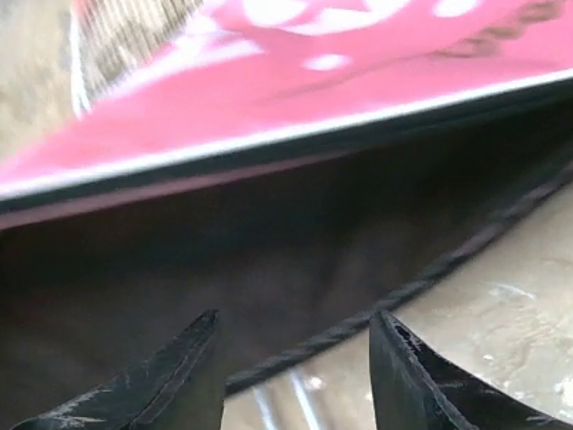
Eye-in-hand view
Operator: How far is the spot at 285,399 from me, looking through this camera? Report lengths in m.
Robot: 0.394
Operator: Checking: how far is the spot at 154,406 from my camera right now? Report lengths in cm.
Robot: 8.2
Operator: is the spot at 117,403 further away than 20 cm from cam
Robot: no
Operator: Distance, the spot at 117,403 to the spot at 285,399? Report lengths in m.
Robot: 0.329
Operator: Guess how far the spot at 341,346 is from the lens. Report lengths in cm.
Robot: 37.0
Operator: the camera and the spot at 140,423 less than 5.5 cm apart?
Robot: no
